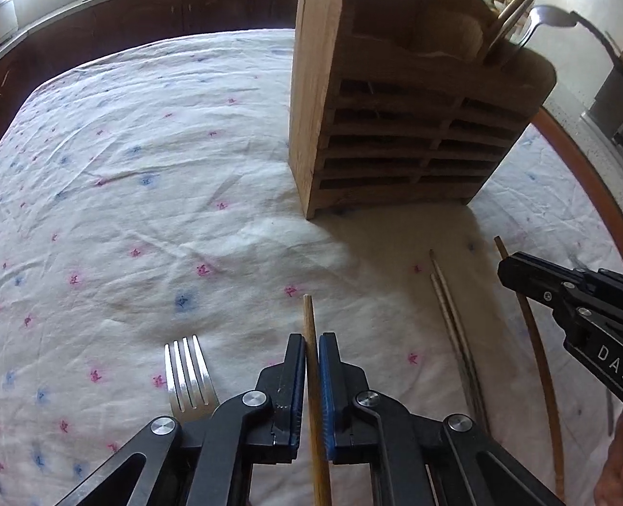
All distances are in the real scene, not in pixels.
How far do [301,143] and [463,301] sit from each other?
0.462 ft

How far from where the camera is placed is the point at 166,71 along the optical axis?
0.904ft

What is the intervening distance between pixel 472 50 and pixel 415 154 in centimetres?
7.1

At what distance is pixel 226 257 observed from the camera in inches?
6.50

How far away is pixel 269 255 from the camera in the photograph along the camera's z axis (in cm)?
17.0

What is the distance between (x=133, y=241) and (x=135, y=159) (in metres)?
0.080

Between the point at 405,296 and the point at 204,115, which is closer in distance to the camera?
the point at 405,296

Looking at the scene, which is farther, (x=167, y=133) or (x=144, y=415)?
(x=167, y=133)

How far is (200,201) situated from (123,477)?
0.548 feet

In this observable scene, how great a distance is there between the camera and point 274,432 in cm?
6.5

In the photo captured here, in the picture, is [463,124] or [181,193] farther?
[181,193]

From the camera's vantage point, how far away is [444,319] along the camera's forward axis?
166 mm

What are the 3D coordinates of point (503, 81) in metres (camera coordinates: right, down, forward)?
(0.102, -0.093, 0.115)

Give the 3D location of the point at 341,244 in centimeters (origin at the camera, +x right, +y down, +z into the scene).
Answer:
(1.8, -0.5, 18.1)

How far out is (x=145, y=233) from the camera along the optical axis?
0.165 meters

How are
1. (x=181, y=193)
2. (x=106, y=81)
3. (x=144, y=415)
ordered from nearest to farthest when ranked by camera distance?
(x=144, y=415), (x=181, y=193), (x=106, y=81)

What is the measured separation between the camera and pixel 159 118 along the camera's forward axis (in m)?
0.225

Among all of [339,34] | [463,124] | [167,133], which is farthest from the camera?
[167,133]

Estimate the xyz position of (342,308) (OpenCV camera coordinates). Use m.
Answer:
(0.017, 0.030, 0.160)

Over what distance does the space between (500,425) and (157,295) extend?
0.714ft

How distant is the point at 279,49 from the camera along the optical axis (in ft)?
1.059

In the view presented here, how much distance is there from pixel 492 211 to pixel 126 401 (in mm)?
296

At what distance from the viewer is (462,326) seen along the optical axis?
0.164 meters
